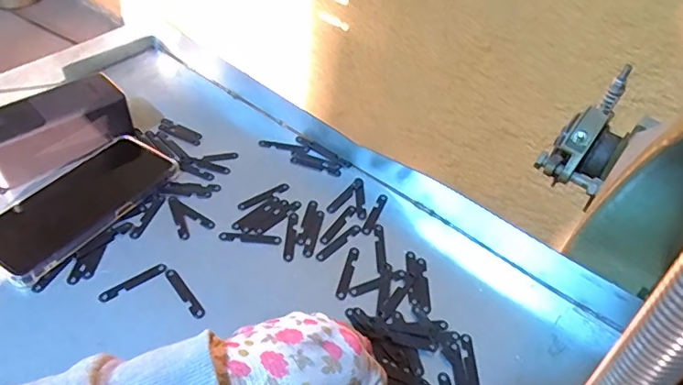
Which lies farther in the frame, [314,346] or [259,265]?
[259,265]

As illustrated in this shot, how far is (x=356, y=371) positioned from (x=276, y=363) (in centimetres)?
4.7

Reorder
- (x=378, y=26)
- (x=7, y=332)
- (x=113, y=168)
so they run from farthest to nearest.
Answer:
(x=378, y=26), (x=113, y=168), (x=7, y=332)

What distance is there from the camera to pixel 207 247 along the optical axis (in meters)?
0.428

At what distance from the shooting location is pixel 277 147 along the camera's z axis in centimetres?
52.1

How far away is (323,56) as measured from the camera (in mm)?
1489

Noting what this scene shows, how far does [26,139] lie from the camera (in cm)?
44.4

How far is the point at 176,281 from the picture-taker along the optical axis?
1.326 feet

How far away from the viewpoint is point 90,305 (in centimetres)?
38.2

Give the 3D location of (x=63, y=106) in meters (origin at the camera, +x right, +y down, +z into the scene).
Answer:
(-0.253, -0.078, 0.468)

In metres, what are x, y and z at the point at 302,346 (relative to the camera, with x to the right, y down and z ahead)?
(-0.021, 0.083, 0.276)

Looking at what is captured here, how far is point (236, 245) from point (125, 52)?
0.311 meters

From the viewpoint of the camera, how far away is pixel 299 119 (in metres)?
0.531

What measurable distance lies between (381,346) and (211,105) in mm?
329

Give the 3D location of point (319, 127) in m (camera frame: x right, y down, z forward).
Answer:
(-0.023, -0.066, 0.526)

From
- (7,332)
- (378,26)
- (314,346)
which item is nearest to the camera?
(314,346)

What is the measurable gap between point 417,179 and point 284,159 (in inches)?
5.17

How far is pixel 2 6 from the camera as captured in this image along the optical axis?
6.711ft

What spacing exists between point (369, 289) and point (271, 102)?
0.247 meters

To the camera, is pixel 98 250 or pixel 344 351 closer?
pixel 344 351

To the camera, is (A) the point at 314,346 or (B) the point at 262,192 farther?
(B) the point at 262,192

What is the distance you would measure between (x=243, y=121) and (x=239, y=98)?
4.6 centimetres

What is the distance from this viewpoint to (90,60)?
0.570m
